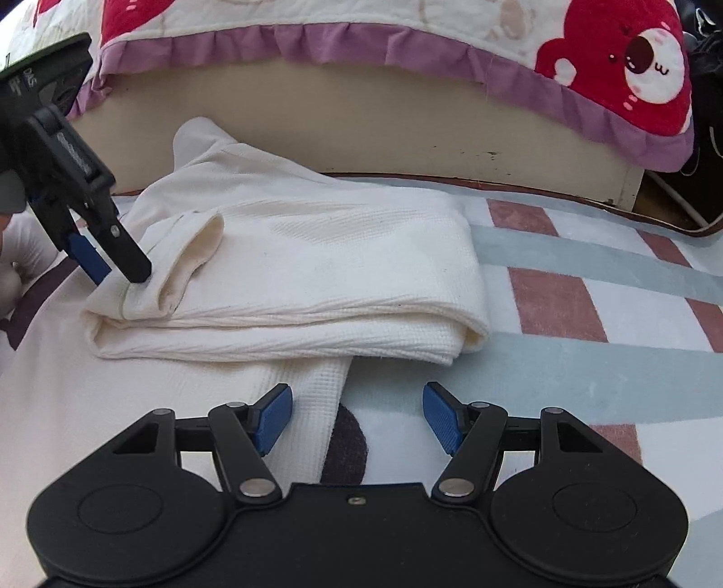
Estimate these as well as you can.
So how far away from us is the surface at (271, 71) in this picture?
approximately 11.7 in
Is the surface at (426, 128) less than 5.4 in from the camera?
no
Say the depth of the surface at (246, 339).
approximately 5.6 in
the depth at the surface at (380, 324)?
approximately 5.3 in
Could you work out the distance between the surface at (426, 128) and the surface at (380, 324)?
approximately 11.3 in
Which of the surface at (427, 140) and the surface at (297, 326) is at the front, depth-wise?
the surface at (297, 326)
